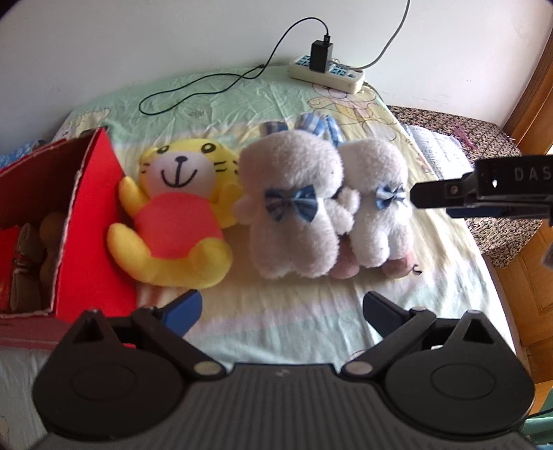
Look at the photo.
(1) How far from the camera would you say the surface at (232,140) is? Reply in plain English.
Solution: The distance from the camera to the surface at (232,140) is 37.9 centimeters.
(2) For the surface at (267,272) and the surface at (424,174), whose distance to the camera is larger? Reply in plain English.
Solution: Between the surface at (424,174) and the surface at (267,272), the one that lies farther from the camera is the surface at (424,174).
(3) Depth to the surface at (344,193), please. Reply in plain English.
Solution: From the lens, the surface at (344,193) is about 22.7 centimeters away.
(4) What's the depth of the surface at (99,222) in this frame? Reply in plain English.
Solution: From the look of it, the surface at (99,222) is 18.8 centimeters from the camera.
